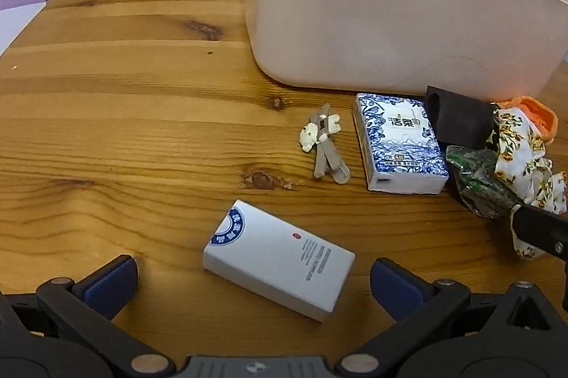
Operator: Turning the image 90 degrees clockwise, in which half would the green wrapper land, bottom or top?
Robot: Bottom.
Operator: When adding a border on one side to centre the green wrapper, which side is left without a border, left or right?
Robot: Left.
